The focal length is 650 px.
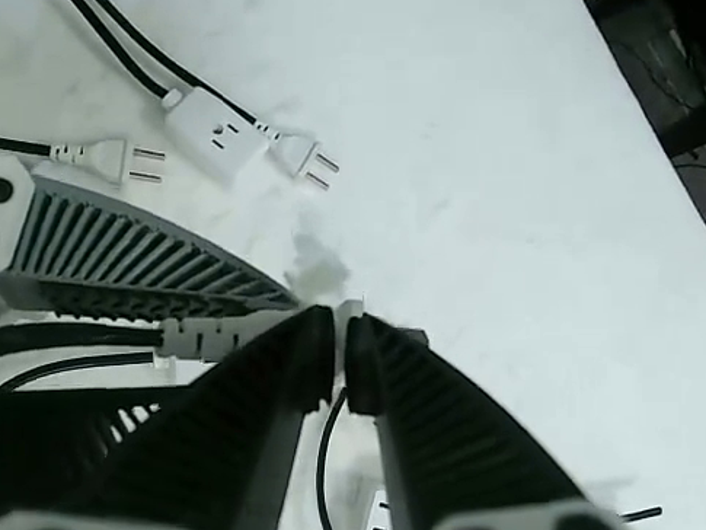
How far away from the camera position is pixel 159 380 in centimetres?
32.1

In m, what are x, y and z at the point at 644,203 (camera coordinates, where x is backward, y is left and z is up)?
(-0.440, -0.198, 0.042)

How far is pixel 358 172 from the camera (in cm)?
37.3

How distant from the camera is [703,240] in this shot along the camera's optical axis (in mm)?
453

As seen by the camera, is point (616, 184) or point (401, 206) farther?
point (616, 184)

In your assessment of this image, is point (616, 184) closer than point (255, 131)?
No

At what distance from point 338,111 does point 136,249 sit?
0.260m

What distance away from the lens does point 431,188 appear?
1.268 feet

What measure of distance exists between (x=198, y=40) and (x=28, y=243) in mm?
255

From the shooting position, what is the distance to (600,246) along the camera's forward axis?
16.58 inches

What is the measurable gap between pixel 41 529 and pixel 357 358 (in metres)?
0.057

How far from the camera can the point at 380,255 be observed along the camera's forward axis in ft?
1.209

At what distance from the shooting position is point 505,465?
0.089 metres

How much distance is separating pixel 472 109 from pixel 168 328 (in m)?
0.310

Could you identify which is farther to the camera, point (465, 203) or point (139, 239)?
point (465, 203)

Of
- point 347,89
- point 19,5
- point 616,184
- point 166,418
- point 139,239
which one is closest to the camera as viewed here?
point 166,418

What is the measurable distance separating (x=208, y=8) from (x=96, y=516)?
331mm

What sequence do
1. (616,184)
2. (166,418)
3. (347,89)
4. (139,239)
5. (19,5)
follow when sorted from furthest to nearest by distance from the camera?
(616,184), (347,89), (19,5), (139,239), (166,418)

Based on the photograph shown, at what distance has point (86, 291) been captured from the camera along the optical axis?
5.21 inches

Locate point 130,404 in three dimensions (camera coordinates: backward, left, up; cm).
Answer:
(-12.5, 4.1, -2.6)

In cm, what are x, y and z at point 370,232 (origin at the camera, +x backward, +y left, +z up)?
(-36.9, -1.0, 1.8)

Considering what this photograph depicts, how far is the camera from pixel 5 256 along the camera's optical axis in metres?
0.128

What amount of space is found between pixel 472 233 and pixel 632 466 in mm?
174
